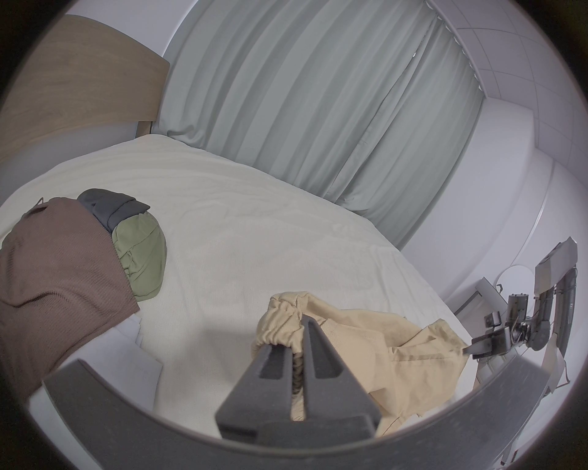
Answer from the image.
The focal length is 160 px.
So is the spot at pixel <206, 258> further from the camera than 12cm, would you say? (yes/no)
yes
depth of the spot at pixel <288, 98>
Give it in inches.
32.7in
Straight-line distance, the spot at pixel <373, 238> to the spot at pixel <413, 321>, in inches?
26.8in
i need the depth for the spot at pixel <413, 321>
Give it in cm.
38.6cm
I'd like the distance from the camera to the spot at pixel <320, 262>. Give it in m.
0.441m
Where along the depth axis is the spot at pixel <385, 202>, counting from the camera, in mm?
1438mm
